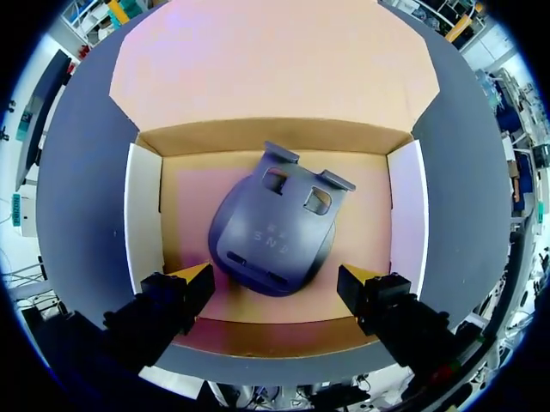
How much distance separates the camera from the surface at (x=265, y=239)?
It's 101 mm away.
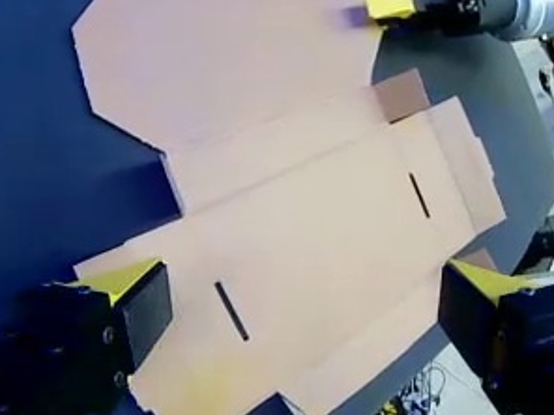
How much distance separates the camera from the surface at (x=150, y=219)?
It's 233 mm away.
